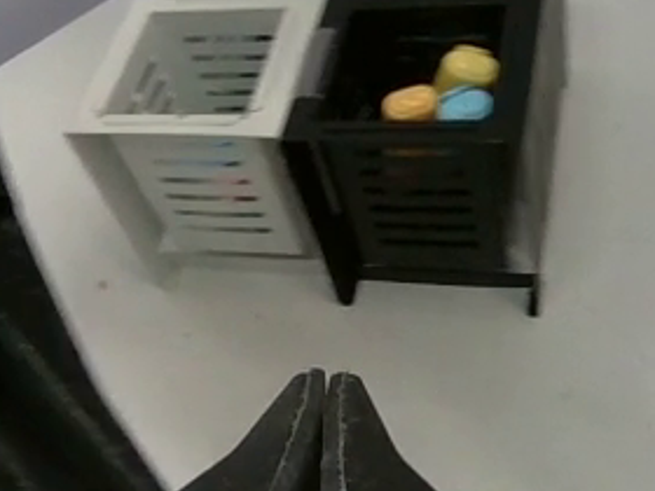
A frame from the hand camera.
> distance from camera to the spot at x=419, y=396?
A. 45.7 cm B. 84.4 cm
A
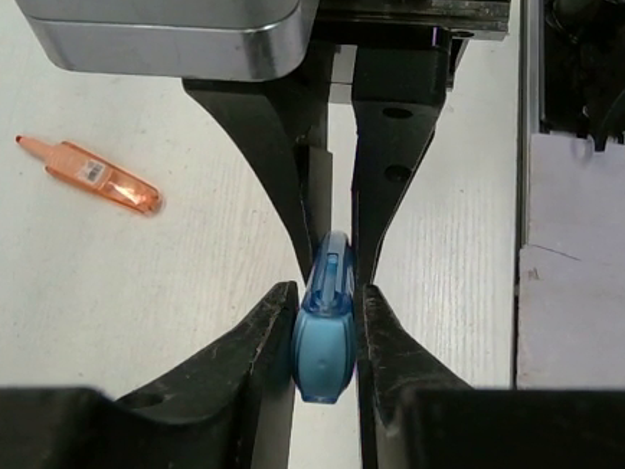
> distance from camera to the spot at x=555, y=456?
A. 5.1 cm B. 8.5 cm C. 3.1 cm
C
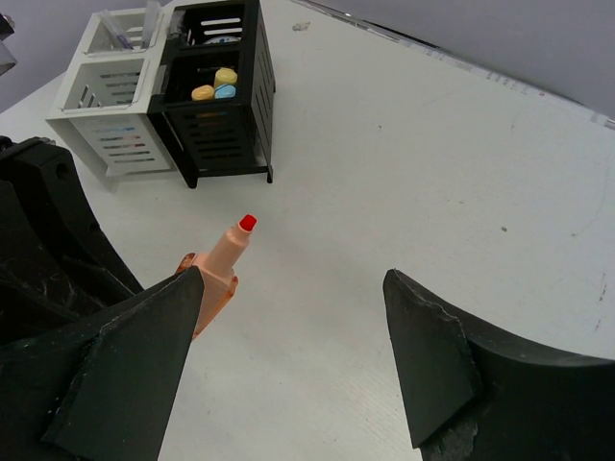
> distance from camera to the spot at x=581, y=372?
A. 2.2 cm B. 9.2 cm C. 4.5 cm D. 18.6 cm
C
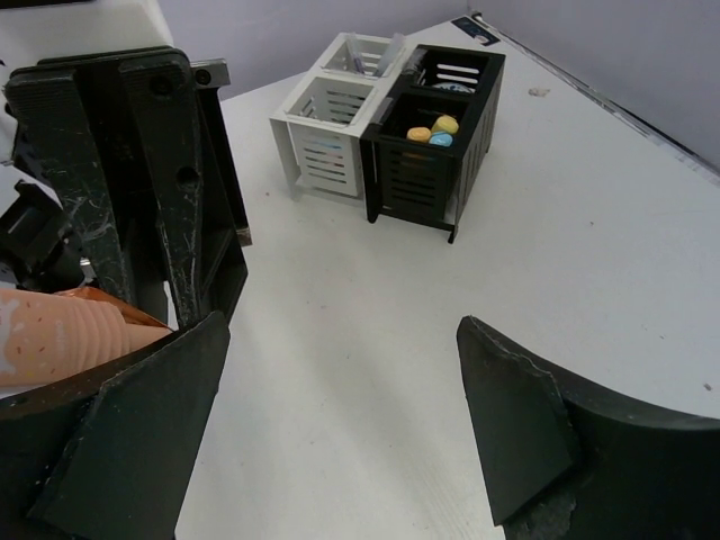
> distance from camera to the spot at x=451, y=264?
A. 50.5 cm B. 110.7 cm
A
